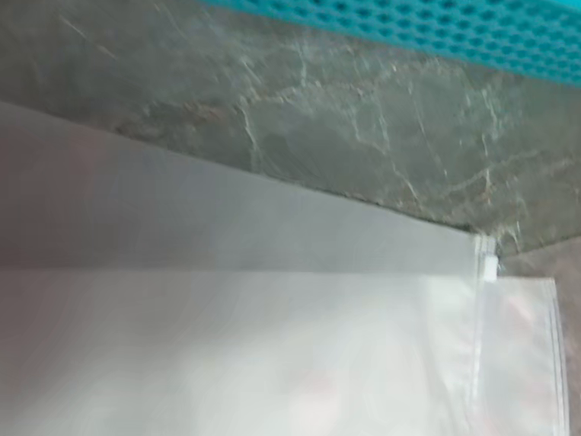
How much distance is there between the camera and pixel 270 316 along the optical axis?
0.203 m

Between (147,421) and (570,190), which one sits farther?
(570,190)

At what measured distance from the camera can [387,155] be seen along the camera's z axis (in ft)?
0.798

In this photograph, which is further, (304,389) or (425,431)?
(425,431)

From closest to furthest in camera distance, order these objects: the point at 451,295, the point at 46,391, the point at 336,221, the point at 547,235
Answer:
1. the point at 46,391
2. the point at 336,221
3. the point at 451,295
4. the point at 547,235

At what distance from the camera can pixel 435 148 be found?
257 millimetres

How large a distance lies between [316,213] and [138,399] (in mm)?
96

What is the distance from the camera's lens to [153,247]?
19.0cm

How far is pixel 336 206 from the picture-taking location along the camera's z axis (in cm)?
22.5

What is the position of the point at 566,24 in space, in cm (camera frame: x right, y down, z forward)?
(11.5, -7.5, 20.3)

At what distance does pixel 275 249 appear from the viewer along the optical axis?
21.0 cm

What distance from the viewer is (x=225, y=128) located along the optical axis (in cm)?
21.0

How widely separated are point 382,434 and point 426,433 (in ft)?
0.078

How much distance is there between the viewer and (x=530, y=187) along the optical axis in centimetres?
28.3

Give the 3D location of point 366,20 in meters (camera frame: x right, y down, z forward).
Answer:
(0.033, -0.079, 0.216)

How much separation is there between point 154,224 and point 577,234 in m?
0.245

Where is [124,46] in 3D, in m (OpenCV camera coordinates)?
(-0.061, -0.060, 0.198)

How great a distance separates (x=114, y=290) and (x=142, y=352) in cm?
2.2

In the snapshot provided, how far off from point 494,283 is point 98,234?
189mm

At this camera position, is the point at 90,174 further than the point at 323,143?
No

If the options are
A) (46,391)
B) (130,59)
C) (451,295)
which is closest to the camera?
(46,391)

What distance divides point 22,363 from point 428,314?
6.43 inches

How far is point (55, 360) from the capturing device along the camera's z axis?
0.171 metres
